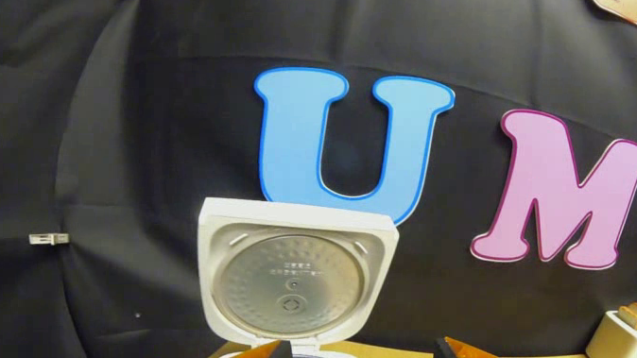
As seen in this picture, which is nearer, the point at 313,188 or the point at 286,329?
the point at 286,329

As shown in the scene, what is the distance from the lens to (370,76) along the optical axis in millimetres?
477

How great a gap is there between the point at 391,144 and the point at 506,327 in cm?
50.8

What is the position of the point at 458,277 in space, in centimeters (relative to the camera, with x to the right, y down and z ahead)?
(25.7, 20.6, 48.9)

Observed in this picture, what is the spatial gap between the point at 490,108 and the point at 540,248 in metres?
0.307

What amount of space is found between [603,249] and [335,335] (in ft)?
1.815

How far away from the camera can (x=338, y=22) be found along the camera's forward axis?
0.484 m

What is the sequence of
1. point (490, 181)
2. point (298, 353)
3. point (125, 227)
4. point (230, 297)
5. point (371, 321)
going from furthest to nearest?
point (125, 227) → point (371, 321) → point (490, 181) → point (298, 353) → point (230, 297)

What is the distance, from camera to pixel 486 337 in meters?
0.500

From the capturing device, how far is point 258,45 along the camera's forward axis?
0.522 m

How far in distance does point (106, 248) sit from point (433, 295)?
0.745 m

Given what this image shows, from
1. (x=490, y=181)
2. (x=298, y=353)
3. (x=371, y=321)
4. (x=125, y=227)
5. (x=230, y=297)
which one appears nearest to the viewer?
(x=230, y=297)

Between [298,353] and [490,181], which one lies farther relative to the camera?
[490,181]

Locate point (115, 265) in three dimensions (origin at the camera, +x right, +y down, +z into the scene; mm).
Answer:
(-506, 218, 592)

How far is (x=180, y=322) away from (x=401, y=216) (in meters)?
0.661

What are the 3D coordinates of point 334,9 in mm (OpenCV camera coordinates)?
(15, -359, 484)

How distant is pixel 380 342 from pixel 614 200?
602 mm

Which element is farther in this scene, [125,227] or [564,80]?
[125,227]

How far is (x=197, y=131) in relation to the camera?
1.870ft

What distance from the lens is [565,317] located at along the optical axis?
1.410 feet

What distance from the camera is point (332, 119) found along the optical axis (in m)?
0.502

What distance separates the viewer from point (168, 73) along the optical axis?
0.576 metres

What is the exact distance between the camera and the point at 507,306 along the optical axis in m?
0.474
